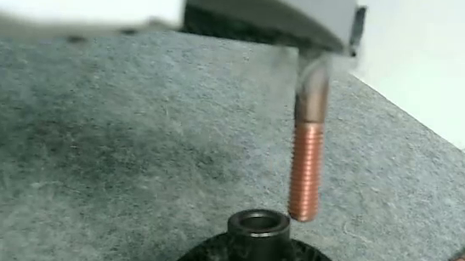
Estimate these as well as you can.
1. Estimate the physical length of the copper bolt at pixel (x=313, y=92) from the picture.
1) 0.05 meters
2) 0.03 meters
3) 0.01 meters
1
